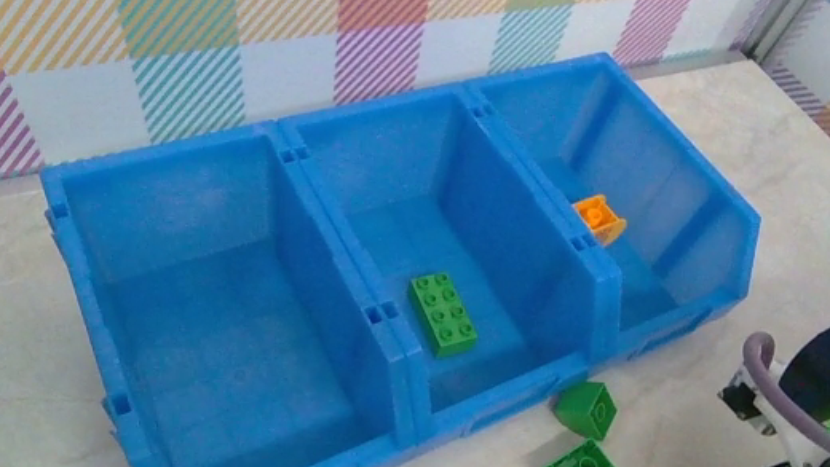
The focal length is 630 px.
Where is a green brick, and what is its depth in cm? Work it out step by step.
Position in the image: (444, 314)
Edges: (425, 274), (459, 353)
Size in the image = √((459 - 425)² + (353 - 274)²) = 86 px
Physical size ≈ 6.8 cm
Depth = focal length · physical size / size in the image = 630 · 6.8 / 86 = 49.8 cm
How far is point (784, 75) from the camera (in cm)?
83.1
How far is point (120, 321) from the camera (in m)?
0.449
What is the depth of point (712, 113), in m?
0.722
